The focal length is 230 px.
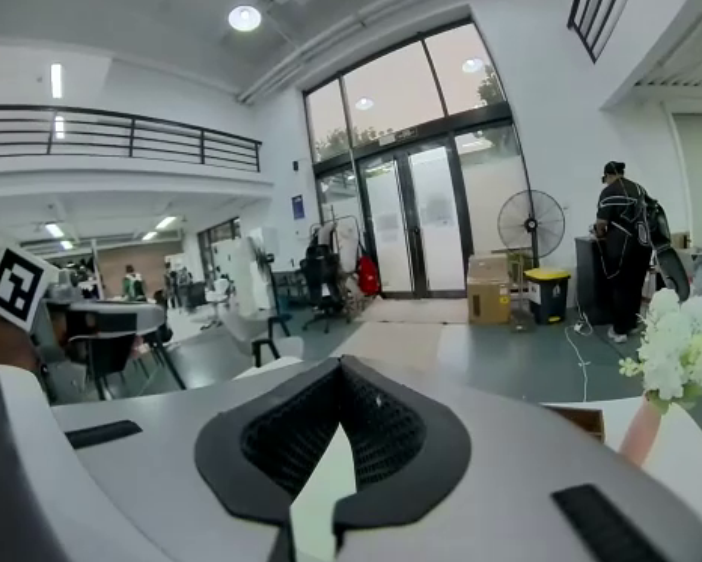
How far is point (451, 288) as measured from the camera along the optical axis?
3.32 meters

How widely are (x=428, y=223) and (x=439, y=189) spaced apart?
53.9 centimetres

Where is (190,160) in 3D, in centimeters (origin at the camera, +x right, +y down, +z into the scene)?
(-277.3, -200.5, 304.8)

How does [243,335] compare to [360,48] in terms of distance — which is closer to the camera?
[243,335]

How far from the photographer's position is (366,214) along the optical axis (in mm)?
3721

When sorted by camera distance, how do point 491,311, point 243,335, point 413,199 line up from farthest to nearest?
1. point 413,199
2. point 491,311
3. point 243,335

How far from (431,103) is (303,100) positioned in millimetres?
2603

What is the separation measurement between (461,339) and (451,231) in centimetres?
164.8

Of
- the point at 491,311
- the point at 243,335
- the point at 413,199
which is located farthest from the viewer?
the point at 413,199

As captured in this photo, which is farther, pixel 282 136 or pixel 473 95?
pixel 282 136

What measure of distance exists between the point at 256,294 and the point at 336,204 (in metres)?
2.60

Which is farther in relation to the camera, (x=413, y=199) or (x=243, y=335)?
(x=413, y=199)

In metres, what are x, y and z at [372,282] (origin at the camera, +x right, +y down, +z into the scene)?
(0.332, 0.026, 3.452)

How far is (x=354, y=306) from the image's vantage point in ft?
11.57

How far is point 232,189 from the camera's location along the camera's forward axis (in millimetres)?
3606

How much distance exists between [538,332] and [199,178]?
499.5cm

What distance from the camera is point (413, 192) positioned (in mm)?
3248

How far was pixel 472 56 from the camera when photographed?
7.219ft

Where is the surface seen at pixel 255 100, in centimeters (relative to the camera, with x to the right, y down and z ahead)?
(-207.8, -387.7, 376.4)

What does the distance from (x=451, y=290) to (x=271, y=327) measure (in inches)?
104.70

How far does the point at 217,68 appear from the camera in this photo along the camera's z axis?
9.782 feet

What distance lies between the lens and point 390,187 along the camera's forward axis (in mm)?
3406

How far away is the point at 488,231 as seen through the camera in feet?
9.37
